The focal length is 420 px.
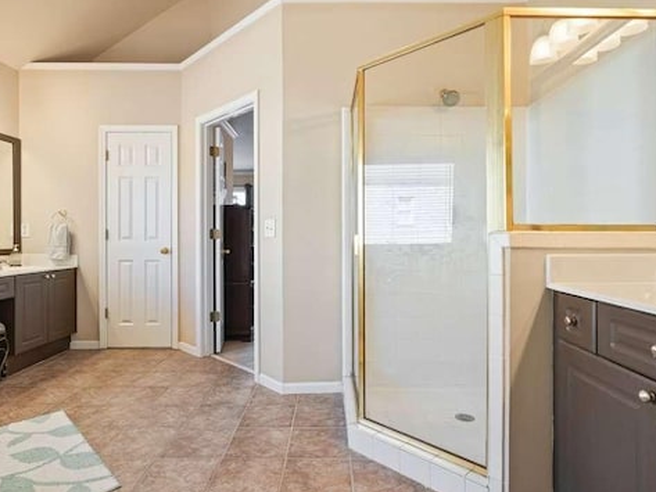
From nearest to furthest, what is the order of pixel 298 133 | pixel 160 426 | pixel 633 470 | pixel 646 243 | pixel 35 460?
pixel 633 470, pixel 646 243, pixel 35 460, pixel 160 426, pixel 298 133

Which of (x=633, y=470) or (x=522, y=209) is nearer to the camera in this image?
(x=633, y=470)

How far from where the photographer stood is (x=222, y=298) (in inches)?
151

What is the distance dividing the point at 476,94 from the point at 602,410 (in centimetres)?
159

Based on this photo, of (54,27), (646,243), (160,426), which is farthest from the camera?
(54,27)

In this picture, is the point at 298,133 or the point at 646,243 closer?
the point at 646,243

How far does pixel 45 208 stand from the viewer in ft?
12.5

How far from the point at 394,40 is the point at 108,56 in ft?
9.40

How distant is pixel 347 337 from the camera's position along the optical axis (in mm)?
2804

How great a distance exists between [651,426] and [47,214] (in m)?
4.40

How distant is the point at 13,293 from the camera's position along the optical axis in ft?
10.3

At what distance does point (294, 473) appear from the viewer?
1.87 m

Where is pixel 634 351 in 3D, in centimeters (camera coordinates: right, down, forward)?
(83, 29, 114)

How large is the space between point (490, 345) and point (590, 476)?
1.60 ft

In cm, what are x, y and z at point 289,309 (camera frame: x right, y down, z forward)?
(-26, 43, 284)

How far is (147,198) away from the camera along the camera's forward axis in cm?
383

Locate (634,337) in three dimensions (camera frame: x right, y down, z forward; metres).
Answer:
(0.83, 0.25, 1.14)

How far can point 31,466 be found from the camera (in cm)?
191

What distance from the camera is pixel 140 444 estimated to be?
2.13m

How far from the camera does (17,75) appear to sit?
3758 millimetres

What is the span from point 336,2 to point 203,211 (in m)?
1.94

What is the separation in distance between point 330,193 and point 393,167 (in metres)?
0.46
